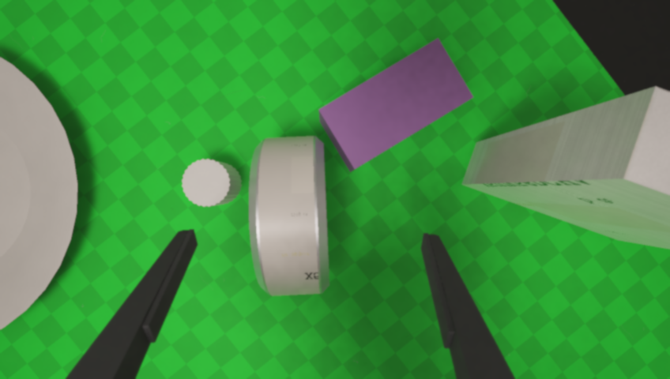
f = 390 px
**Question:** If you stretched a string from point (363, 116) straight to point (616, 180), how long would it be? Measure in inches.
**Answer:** 5

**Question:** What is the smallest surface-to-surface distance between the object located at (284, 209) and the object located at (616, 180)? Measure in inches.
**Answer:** 4

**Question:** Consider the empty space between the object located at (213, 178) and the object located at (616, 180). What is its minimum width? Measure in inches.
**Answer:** 6

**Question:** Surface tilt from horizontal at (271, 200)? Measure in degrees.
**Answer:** 11

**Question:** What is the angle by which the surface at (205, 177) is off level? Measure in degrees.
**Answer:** 0

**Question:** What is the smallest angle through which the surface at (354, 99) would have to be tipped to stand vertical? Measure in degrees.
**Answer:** 90

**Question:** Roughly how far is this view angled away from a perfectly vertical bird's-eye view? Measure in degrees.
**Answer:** 1

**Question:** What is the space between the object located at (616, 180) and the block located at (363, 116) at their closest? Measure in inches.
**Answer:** 1

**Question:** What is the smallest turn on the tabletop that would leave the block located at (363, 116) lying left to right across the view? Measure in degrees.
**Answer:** 31

